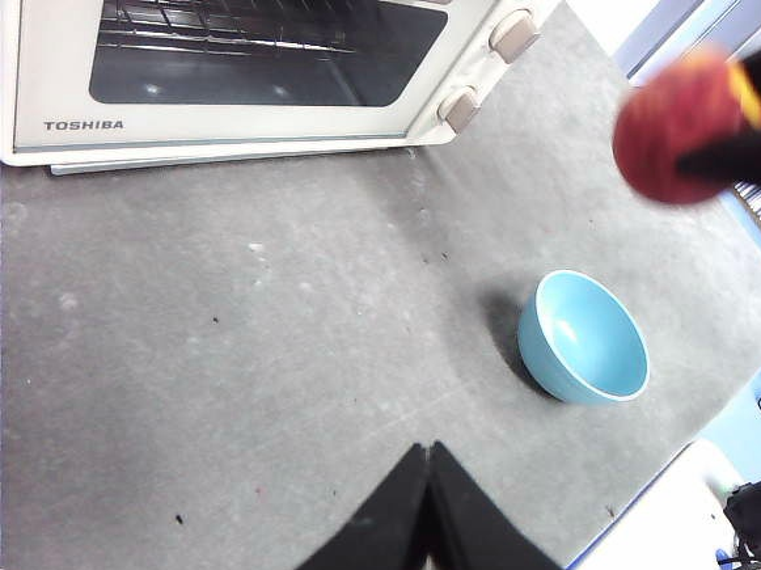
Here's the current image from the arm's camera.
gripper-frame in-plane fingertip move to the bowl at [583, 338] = right by 5.5in and down by 5.5in
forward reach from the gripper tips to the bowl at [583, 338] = 15.6in
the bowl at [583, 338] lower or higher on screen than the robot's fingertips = higher
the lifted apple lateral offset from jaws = right by 4.3in
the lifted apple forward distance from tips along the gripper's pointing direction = 6.7in
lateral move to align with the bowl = right by 5.5in
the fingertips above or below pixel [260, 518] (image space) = above
